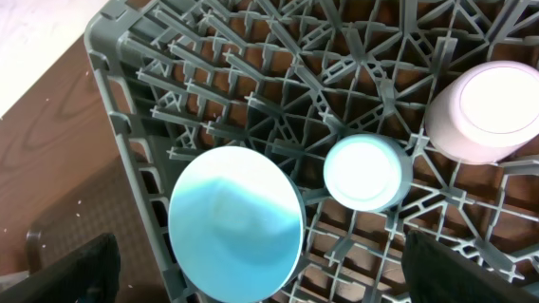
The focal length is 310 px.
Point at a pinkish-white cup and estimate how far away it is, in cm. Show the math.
Pixel: (491, 110)
Endpoints: (463, 74), (515, 148)
Size in the image = sqrt((515 - 463)^2 + (148 - 74)^2) = 90 px
True size: about 5.8 cm
Depth = focal length * true size / size in the image = 310 * 5.8 / 90 = 20.0 cm
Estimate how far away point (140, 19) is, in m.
0.415
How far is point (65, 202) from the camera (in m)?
0.521
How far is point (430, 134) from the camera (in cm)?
27.2
